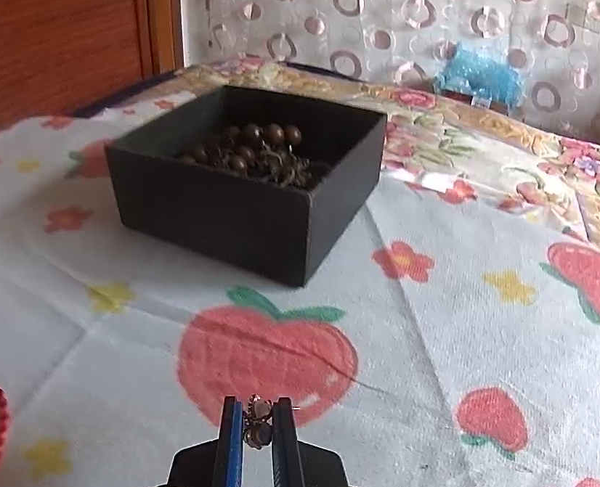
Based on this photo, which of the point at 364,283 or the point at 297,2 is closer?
the point at 364,283

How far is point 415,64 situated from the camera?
191.7cm

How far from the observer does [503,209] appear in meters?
0.805

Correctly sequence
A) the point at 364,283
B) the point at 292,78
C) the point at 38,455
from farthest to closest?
1. the point at 292,78
2. the point at 364,283
3. the point at 38,455

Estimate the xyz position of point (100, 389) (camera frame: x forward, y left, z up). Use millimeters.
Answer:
(171, 86, -62)

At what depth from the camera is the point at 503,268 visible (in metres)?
0.253

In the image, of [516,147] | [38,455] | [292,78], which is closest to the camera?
[38,455]

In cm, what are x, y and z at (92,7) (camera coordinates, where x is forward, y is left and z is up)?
(101.5, 54.3, 67.3)

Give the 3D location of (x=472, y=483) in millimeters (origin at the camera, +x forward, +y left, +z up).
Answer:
(146, -70, -90)

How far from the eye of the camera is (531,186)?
0.956 m

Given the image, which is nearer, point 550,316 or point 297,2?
point 550,316

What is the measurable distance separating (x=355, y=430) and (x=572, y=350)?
0.432ft

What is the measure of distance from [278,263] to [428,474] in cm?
12.3

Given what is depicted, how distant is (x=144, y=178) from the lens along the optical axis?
23.1 cm

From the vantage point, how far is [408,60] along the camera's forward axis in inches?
75.49

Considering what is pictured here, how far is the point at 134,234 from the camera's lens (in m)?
0.261

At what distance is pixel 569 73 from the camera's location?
5.270 ft

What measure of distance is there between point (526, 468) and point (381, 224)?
171 millimetres

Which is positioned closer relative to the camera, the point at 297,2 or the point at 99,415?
the point at 99,415

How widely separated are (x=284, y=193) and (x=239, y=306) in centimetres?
6.1

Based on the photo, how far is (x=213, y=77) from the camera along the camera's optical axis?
1285 mm

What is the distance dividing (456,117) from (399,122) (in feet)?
0.634

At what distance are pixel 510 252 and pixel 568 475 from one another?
15.2 centimetres
